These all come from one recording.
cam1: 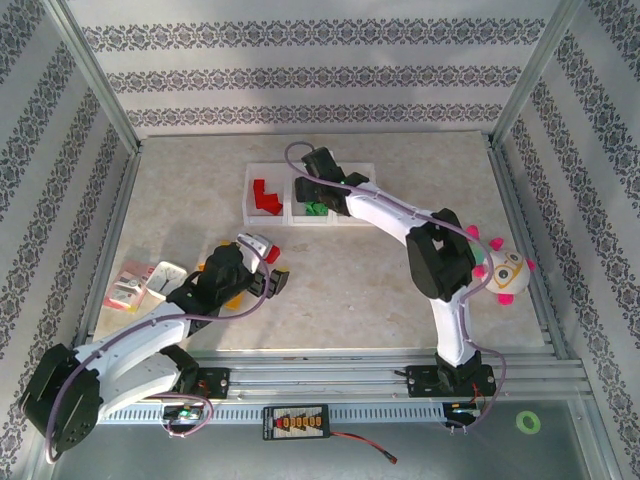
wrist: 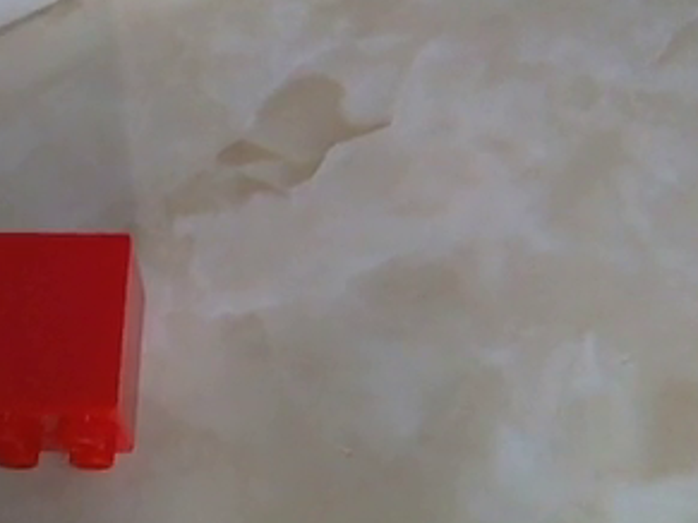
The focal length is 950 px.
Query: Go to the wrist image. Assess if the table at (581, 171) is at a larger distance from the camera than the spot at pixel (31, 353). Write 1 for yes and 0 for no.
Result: 1
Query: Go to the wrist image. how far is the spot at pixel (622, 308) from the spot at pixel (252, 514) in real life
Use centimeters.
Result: around 10.0 cm
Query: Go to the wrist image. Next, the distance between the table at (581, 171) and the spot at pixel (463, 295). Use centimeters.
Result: around 4.9 cm
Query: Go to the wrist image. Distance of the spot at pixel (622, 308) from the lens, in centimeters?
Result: around 23.5 cm
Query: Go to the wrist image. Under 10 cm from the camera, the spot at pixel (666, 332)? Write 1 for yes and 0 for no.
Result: 0
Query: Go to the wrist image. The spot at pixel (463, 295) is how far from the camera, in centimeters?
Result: around 23.2 cm
